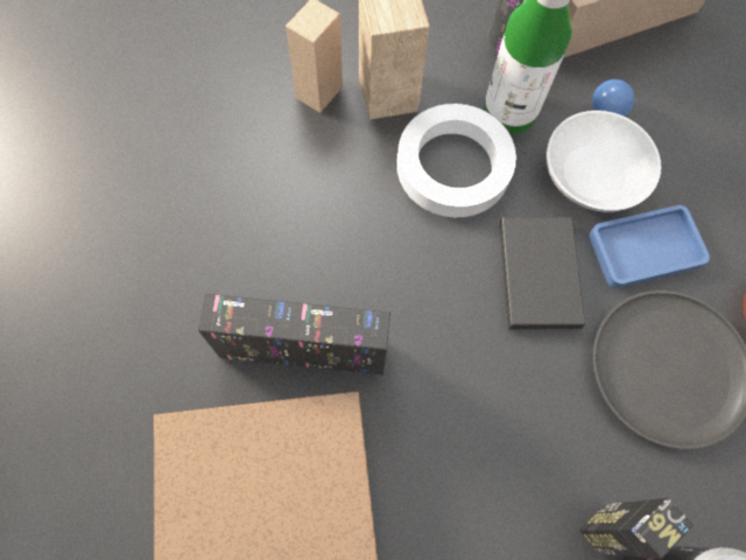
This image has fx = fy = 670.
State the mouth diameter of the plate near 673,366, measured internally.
0.136 metres
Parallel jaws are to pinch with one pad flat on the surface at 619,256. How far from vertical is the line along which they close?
0°
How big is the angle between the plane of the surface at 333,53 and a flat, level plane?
90°
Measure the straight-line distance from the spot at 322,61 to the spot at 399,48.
0.077 metres
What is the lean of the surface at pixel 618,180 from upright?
90°
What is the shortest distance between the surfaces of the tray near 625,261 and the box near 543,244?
0.019 metres
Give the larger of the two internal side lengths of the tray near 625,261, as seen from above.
0.089 metres
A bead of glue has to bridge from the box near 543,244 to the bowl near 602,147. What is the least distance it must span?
0.013 metres
